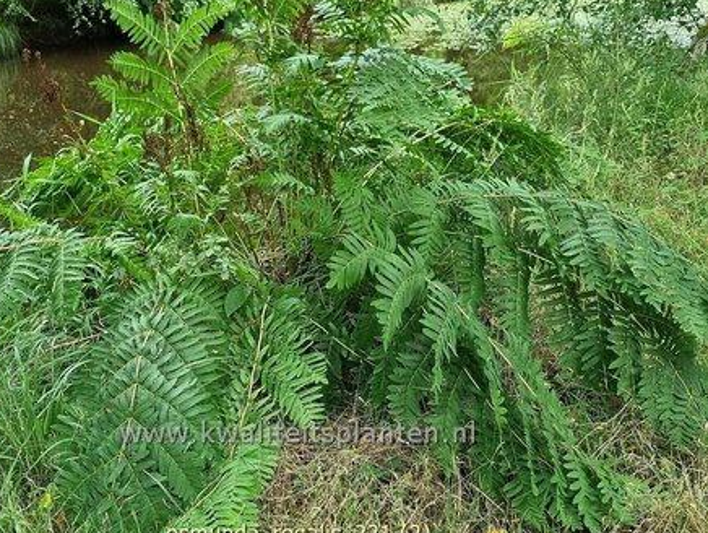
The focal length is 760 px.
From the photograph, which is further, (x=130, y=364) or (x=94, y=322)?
(x=94, y=322)

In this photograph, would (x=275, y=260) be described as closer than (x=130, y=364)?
No

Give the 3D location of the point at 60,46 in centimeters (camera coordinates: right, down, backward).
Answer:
(-347, -261, -874)

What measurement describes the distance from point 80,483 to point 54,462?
0.35 meters

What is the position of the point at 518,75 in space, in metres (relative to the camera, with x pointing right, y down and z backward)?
(0.88, -1.03, -4.14)

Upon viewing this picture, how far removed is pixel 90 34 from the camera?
355 inches

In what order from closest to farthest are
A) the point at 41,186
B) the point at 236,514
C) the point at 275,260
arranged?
the point at 236,514 < the point at 275,260 < the point at 41,186

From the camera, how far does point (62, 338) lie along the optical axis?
2111mm

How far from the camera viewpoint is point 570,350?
167 cm

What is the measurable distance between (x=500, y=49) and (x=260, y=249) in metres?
4.65

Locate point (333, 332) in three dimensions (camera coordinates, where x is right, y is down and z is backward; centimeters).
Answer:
(-5, 15, -179)

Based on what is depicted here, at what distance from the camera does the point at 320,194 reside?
1.85 metres

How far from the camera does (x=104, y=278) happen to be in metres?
1.91

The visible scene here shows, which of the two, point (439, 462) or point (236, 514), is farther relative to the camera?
point (439, 462)

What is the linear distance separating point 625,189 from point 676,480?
167 centimetres

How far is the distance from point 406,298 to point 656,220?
1.58 metres

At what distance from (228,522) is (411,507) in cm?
46

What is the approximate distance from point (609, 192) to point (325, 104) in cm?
160

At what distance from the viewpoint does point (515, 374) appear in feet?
5.06

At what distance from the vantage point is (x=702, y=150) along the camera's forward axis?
3.36 m

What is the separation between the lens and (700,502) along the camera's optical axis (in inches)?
62.9

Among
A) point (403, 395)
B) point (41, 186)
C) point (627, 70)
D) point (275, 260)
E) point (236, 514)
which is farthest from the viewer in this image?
point (627, 70)

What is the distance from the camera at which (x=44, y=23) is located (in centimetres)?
861
